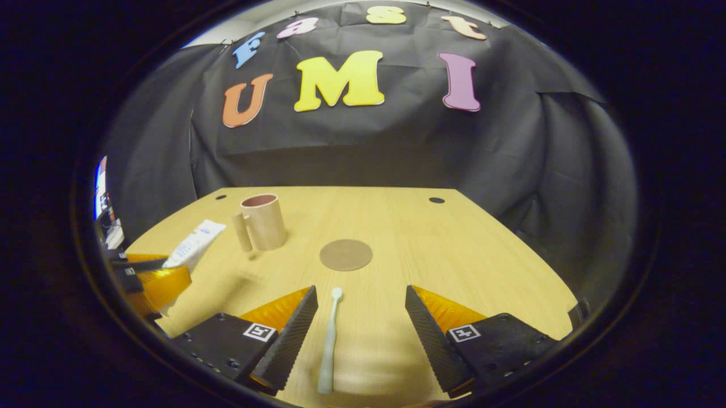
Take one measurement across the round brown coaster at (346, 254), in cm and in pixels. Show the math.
Real size ≈ 8.9 cm
Opposite edges: (319, 255), (372, 255)
Size in the image = 372 - 319 = 53 px
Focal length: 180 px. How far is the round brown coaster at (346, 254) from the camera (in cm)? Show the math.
Depth = focal length * real size / size in the image = 180 * 8.9 / 53 = 30.2 cm
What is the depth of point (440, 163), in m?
0.612
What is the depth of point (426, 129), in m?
0.558
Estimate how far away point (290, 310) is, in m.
0.097
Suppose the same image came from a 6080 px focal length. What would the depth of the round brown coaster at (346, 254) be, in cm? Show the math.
Depth = focal length * real size / size in the image = 6080 * 8.9 / 53 = 1021.0 cm
